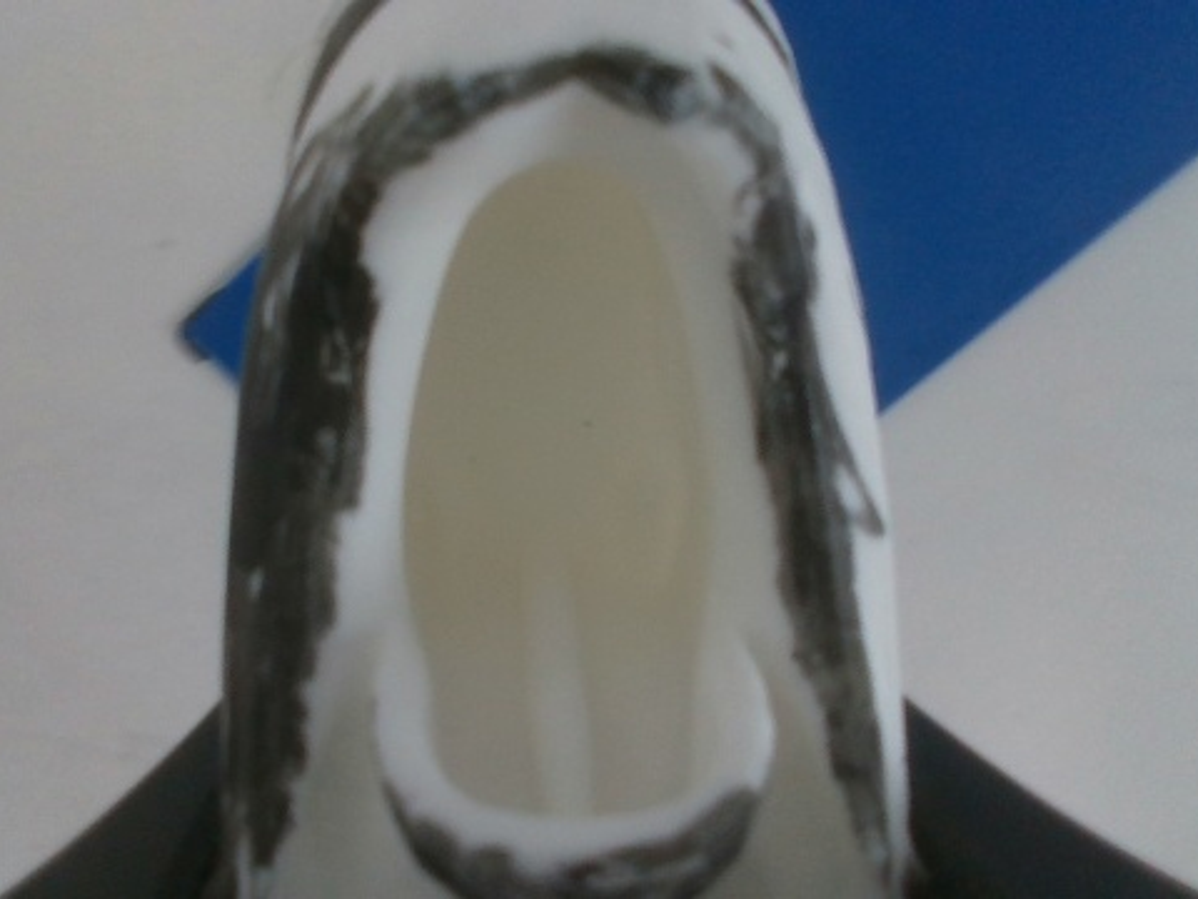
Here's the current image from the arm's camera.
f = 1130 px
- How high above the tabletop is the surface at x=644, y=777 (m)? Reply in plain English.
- It's 0.131m up.
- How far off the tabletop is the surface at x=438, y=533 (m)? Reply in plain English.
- Its height is 0.108m.
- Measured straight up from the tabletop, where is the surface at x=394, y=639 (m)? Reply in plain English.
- Its height is 0.134m.
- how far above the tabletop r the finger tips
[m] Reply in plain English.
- The drop is 0.099m.
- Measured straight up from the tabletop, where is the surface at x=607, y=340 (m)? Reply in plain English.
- Its height is 0.099m.
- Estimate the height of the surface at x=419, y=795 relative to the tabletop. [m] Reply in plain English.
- It's 0.141m up.
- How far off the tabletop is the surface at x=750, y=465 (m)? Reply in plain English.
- Its height is 0.114m.
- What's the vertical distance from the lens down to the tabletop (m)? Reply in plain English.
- The camera is at 0.206m.
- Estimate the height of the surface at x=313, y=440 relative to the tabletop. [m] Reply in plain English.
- It's 0.135m up.
